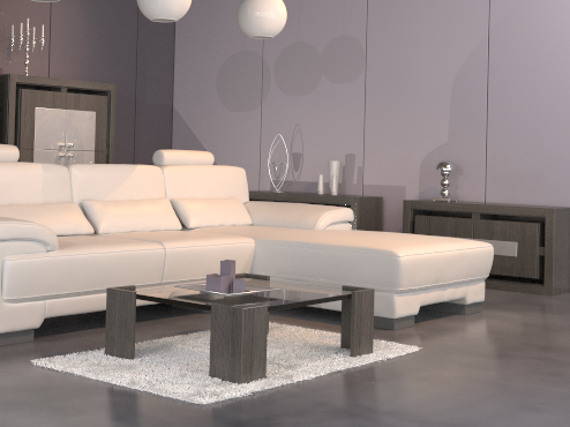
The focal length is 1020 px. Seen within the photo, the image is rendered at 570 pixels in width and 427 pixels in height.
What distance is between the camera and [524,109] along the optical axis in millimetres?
7233

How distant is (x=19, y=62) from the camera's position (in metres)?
7.67

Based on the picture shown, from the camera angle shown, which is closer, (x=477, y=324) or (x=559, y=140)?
(x=477, y=324)

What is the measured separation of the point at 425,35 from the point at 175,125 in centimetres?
255

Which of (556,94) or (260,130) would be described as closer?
(556,94)

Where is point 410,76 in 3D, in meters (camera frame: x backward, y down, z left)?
(-7.73, -1.03, -0.93)

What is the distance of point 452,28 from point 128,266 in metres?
3.72

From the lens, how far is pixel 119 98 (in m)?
8.58

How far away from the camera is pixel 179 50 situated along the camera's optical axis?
9.07 meters

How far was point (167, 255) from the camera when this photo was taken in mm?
5002

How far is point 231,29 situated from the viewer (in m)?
8.71

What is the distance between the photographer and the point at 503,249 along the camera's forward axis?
272 inches

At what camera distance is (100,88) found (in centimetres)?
786

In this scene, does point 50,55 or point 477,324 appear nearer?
point 477,324

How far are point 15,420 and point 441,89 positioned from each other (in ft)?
16.8

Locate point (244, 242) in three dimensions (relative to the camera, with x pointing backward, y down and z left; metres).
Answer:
(-5.49, 0.16, 0.22)

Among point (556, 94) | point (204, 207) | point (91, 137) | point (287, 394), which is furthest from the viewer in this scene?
point (91, 137)

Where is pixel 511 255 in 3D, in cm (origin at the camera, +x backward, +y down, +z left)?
(-687, 26, -146)

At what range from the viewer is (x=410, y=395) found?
3749mm

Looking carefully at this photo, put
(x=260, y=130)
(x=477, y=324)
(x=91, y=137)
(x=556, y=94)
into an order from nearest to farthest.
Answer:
(x=477, y=324), (x=556, y=94), (x=91, y=137), (x=260, y=130)

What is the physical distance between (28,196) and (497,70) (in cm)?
369

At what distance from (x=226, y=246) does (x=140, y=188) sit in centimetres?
73

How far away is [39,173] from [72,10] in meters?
3.26
